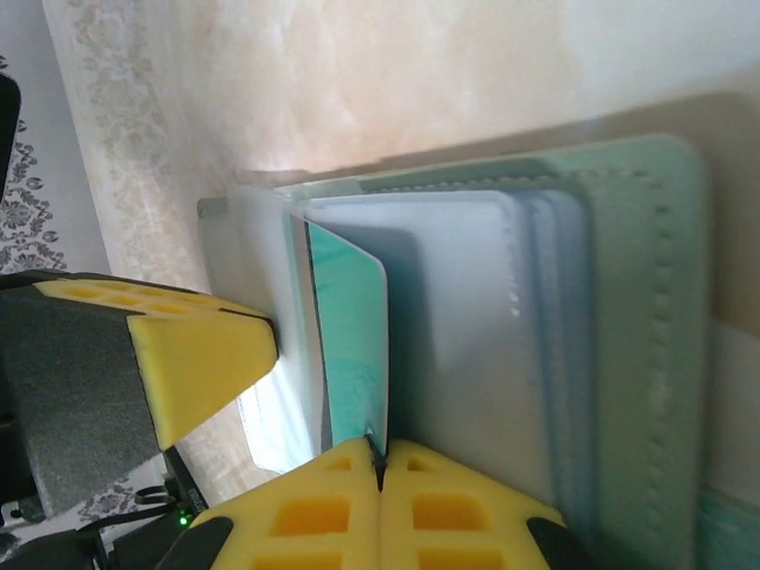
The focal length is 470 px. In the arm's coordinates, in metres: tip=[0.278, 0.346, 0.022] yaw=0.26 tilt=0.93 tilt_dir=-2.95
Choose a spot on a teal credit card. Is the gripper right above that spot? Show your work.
Teal credit card: at (350, 321)
Going straight down, the gripper lands at: (429, 441)
Gap right in the picture ~ -0.017 m
Gap up in the picture ~ 0.025 m
Picture right, in the arm's axes = (cos(yaw), sin(yaw)) = (cos(0.26), sin(0.26)) = (0.966, 0.257)
Picture up, in the arm's axes = (-sin(yaw), cos(yaw)) = (-0.257, 0.966)
Move = gap right * picture right + gap up * picture up = -0.017 * (0.966, 0.257) + 0.025 * (-0.257, 0.966) = (-0.023, 0.020) m
Target = tip + move = (0.278, 0.346) + (-0.023, 0.020) = (0.255, 0.366) m
Length of the move = sqrt((-0.023)**2 + 0.020**2) = 0.030 m
Lined up (within 0.02 m)? 0.030 >= 0.02, so no
